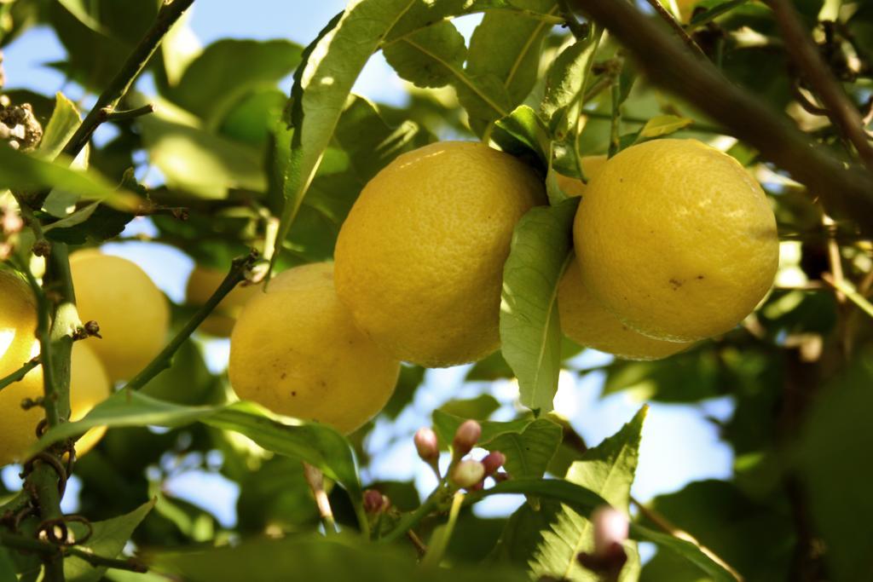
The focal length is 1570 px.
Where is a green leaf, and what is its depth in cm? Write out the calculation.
Pixel: (225, 419)
Opposite edges: (47, 432), (351, 450)
Size in the image = √((351 − 47)² + (450 − 432)²) = 305 px
Actual size ≈ 9.1 cm
Distance from the camera = focal length × actual size / size in the image = 1570 × 9.1 / 305 = 46.8 cm
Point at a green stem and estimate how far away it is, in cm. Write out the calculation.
Pixel: (192, 325)
Opposite edges: (133, 389), (253, 253)
Size in the image = √((253 − 133)² + (389 − 253)²) = 181 px
Actual size ≈ 6.5 cm
Distance from the camera = focal length × actual size / size in the image = 1570 × 6.5 / 181 = 56.4 cm
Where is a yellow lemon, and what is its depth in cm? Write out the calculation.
Pixel: (434, 250)
Opposite edges: (392, 354), (476, 143)
Size in the image = √((476 − 392)² + (354 − 143)²) = 227 px
Actual size ≈ 7.8 cm
Distance from the camera = focal length × actual size / size in the image = 1570 × 7.8 / 227 = 53.9 cm
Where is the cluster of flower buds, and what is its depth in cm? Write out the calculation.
Pixel: (459, 450)
Opposite edges: (414, 436), (506, 476)
Size in the image = √((506 − 414)² + (476 − 436)²) = 100 px
Actual size ≈ 3.1 cm
Distance from the camera = focal length × actual size / size in the image = 1570 × 3.1 / 100 = 48.7 cm
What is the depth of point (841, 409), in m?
0.32
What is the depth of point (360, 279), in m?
0.54
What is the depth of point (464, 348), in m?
0.56
